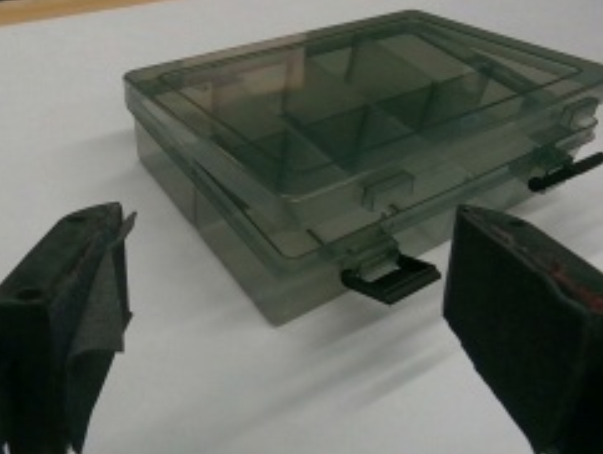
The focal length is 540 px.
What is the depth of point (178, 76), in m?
0.27
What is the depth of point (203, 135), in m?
0.21
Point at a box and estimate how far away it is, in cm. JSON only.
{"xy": [325, 135], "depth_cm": 25.8}
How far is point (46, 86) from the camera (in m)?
0.33
